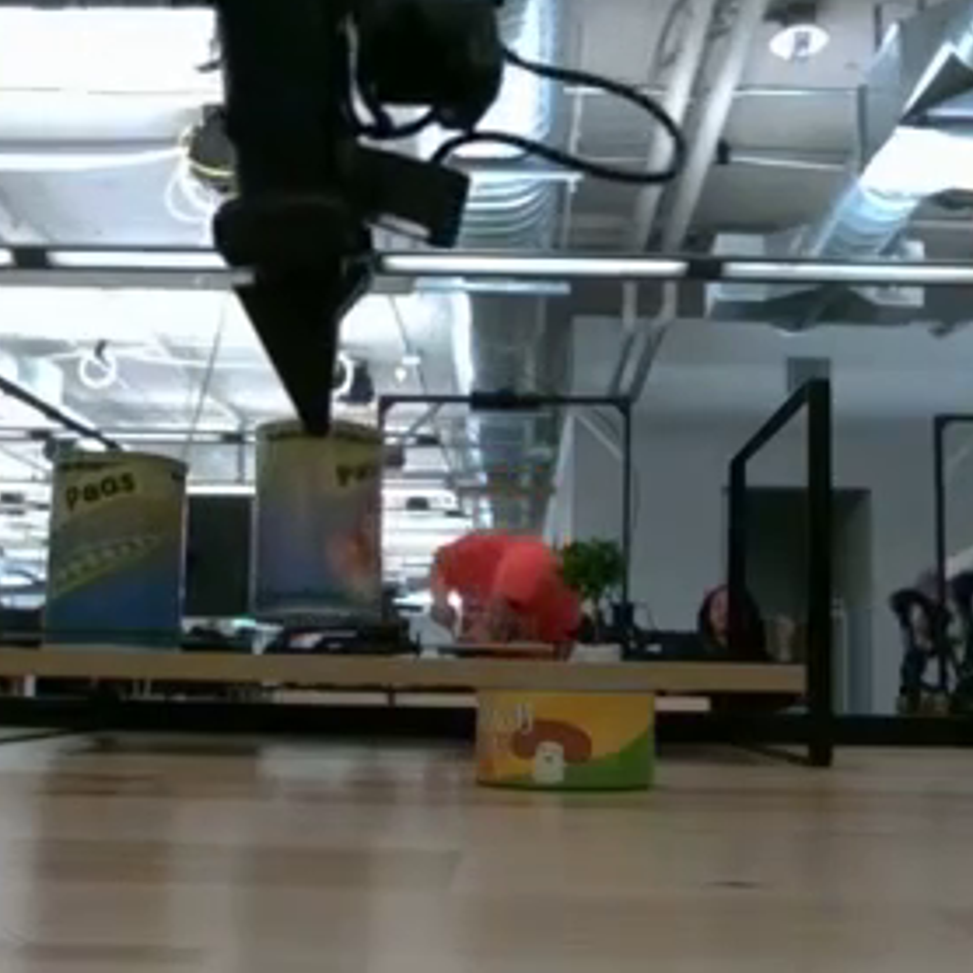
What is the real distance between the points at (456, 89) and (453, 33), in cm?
2.6
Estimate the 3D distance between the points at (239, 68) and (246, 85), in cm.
0.9
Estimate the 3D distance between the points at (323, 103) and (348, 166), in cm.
3.1
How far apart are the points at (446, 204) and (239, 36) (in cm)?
11.8
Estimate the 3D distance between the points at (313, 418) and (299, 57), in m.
0.163
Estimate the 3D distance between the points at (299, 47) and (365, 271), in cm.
12.4
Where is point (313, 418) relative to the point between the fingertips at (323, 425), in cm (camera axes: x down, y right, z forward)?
-0.3, -0.4, -0.6
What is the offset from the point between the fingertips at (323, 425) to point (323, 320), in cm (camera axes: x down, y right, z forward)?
-4.7, 0.4, -2.2
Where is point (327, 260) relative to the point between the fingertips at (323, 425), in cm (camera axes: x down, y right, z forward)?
-7.0, 0.9, -4.5
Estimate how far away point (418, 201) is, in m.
0.534
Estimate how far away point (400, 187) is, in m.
0.532
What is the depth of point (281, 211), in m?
0.463
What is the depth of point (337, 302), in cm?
54.0
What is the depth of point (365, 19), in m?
0.539
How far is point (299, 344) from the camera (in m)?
0.548
